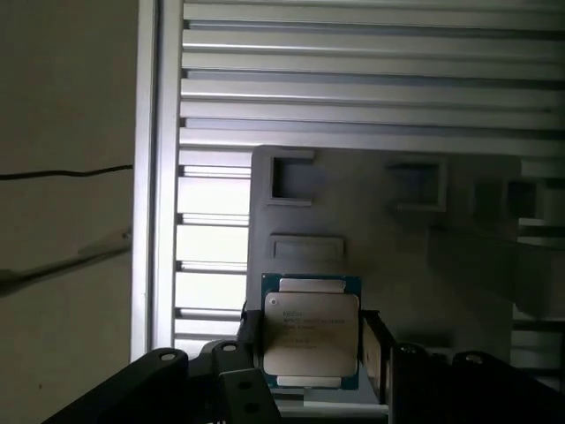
Which is the more faraway one, the spot at 390,379 or the cpu @ 310,330?
The cpu @ 310,330.
Which is further off, the spot at 263,391 or the spot at 222,183?
The spot at 222,183.
How far away does the spot at 506,278 sit from the point where this was shot?
About 6.7 inches.
Depth estimate for the spot at 107,206, please.
About 43.9 inches.
The spot at 287,203: more than 20 inches from the lens or not? Write 1 for yes and 0 for no.
0
